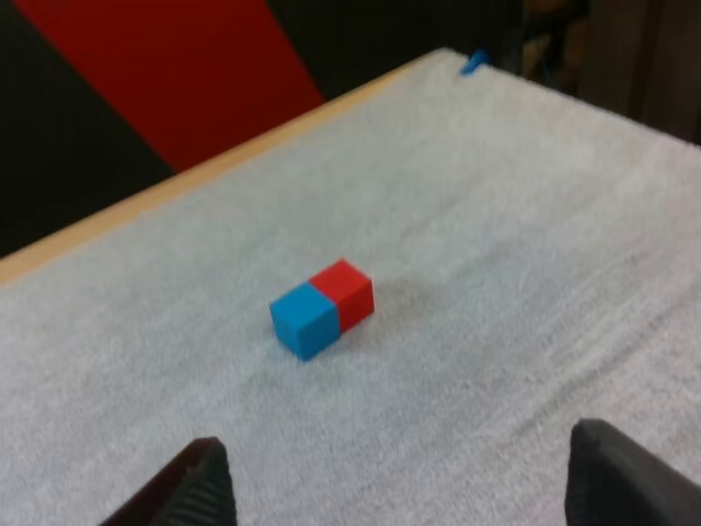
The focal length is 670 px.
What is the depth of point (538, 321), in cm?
52.3
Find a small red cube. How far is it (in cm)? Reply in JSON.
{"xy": [342, 282], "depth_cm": 52.1}
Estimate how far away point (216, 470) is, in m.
0.095
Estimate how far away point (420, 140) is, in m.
0.730
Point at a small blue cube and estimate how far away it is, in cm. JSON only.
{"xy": [305, 317], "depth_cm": 49.8}
